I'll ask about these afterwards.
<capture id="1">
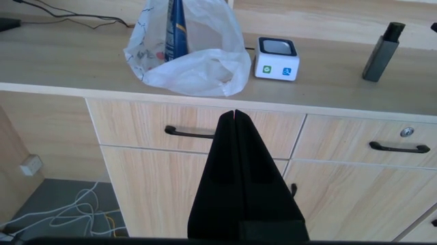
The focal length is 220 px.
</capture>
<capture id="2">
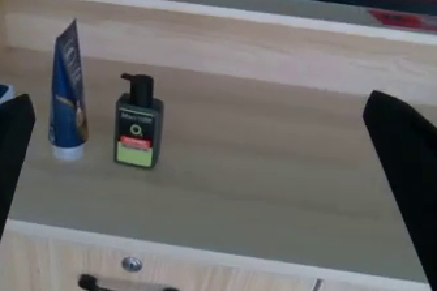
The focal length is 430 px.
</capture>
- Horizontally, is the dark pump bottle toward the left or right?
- left
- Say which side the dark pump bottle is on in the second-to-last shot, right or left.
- right
